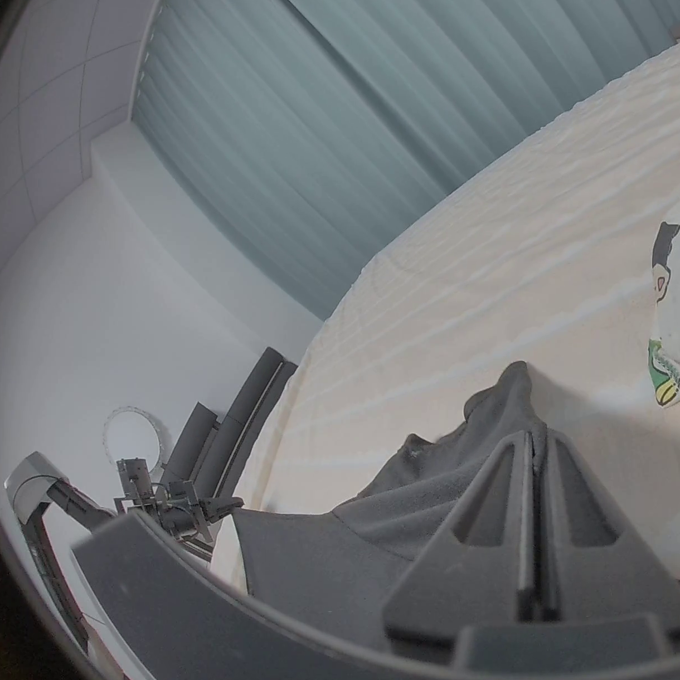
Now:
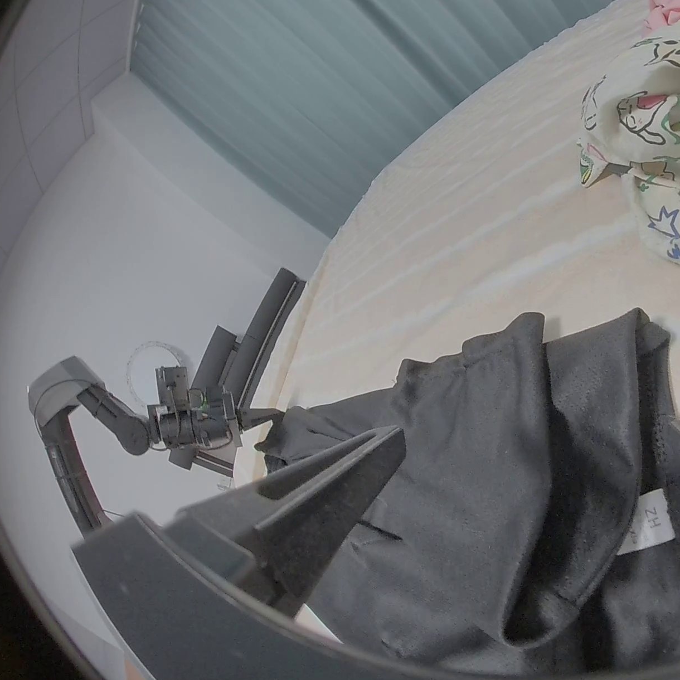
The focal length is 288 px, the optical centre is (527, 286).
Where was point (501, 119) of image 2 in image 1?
[503, 227]
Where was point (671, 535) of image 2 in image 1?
out of view
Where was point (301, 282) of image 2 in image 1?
[288, 365]
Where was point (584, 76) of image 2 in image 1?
[606, 178]
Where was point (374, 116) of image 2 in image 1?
[365, 197]
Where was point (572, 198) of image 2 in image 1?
[646, 430]
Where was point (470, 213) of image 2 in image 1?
[473, 391]
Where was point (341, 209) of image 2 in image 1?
[330, 289]
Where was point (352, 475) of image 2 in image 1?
on the gripper
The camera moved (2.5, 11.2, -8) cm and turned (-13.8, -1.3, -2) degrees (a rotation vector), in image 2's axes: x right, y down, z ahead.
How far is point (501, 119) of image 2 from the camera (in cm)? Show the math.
In image 1: (503, 227)
Lens distortion: too large to triangulate
Depth by eye: about 48.6 cm
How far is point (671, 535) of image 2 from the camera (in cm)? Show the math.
In image 1: out of view, so can't triangulate
Depth by eye: about 7.9 cm
